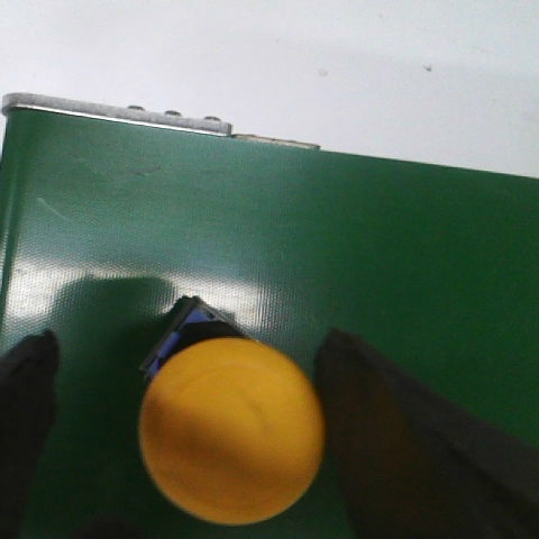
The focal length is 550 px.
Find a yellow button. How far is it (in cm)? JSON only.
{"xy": [229, 432], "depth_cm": 11.2}
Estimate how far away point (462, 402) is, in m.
0.194
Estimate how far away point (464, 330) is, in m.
0.196
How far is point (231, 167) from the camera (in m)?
0.193
